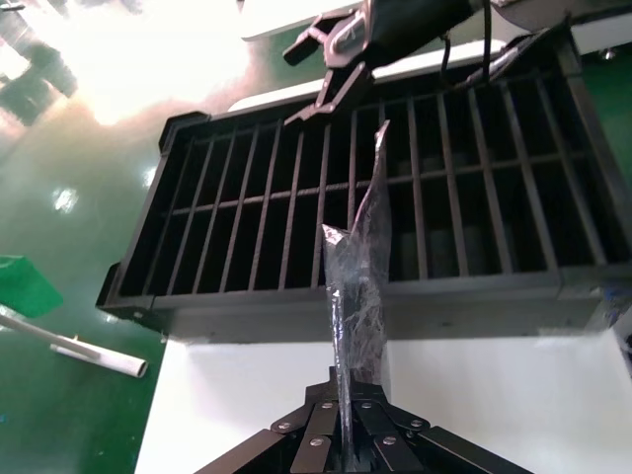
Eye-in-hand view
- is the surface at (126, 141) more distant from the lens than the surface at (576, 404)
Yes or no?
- Yes
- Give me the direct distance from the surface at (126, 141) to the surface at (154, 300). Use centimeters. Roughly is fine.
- Close to 226 cm.
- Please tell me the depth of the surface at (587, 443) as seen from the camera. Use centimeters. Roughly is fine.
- Around 38 cm.
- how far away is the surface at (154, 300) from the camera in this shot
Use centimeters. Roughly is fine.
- 46 cm.
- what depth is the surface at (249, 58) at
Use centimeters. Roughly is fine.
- It's 249 cm away.
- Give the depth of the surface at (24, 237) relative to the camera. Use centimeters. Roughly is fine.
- The surface at (24, 237) sits about 217 cm away.
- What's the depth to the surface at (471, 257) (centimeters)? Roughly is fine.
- About 43 cm from the camera.
